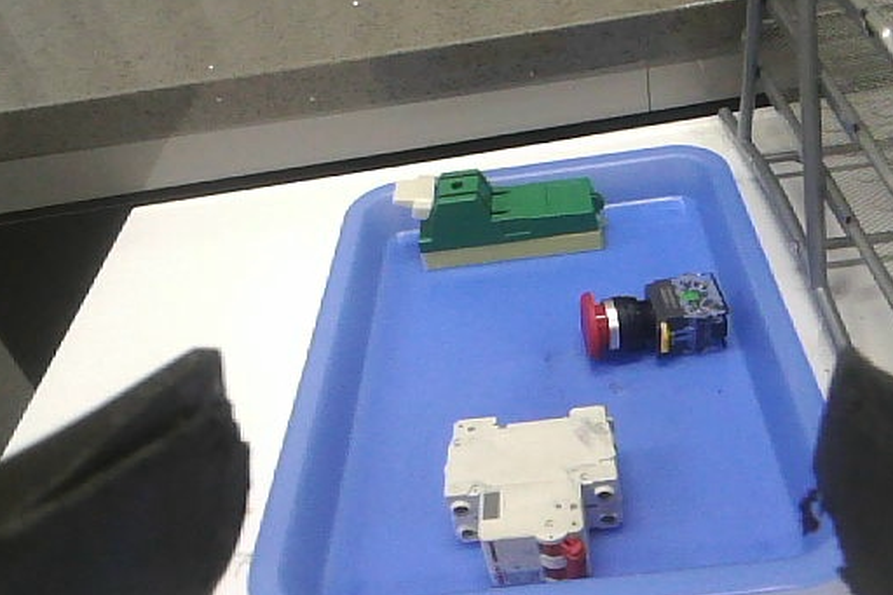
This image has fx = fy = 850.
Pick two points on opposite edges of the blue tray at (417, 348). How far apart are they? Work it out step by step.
Real span ≈ 25.5 cm
Opposite edges: (292, 417), (804, 359)
Span in the image = √((804 − 292)² + (417 − 359)²) = 515 px
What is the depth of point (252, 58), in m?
0.645
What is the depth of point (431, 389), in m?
0.471
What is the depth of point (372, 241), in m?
0.567
